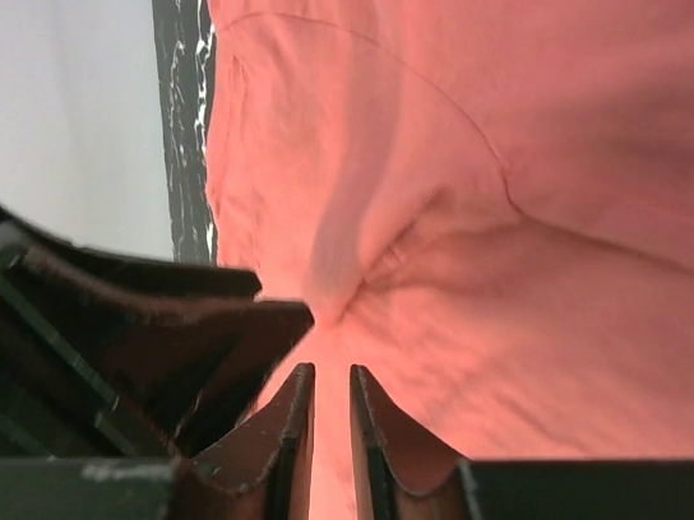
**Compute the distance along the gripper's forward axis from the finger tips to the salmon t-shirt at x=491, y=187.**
0.054 m or so.

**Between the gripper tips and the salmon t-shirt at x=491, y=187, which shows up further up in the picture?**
The salmon t-shirt at x=491, y=187 is further up in the picture.

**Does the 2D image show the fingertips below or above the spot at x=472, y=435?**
The fingertips appear above the spot at x=472, y=435 in the 2D image.

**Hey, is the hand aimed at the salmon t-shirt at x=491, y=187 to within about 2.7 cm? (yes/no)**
no

